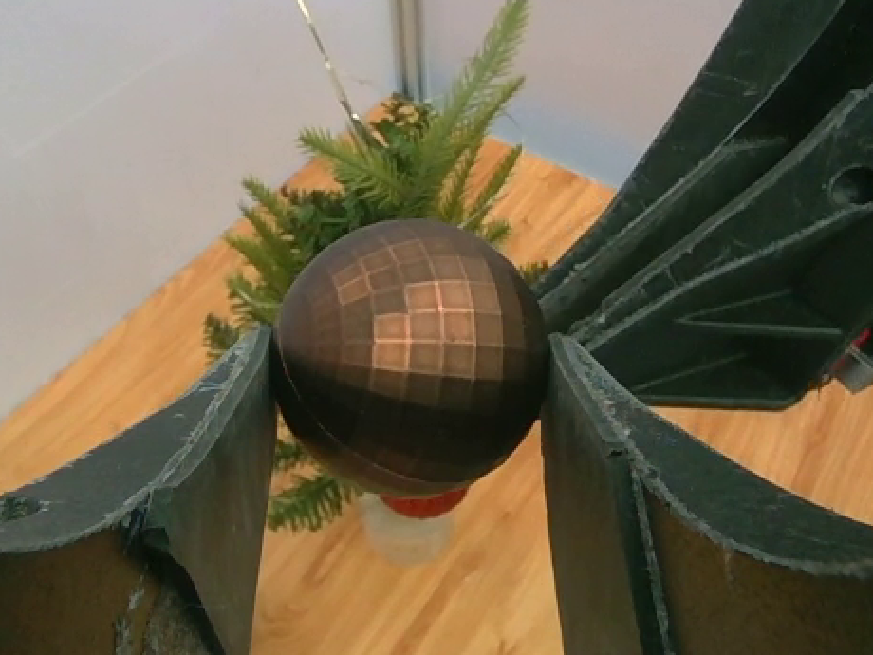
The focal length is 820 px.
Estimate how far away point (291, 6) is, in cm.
87.7
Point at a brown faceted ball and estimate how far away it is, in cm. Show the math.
Location: (412, 342)
Opposite edges: (411, 221), (411, 496)
Apparent size = 496 − 221 = 275 px
Real size ≈ 4.4 cm
Distance from the camera = focal length × real size ÷ apparent size = 820 × 4.4 ÷ 275 = 13.1 cm
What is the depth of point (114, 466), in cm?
8.6
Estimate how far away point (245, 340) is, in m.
0.136
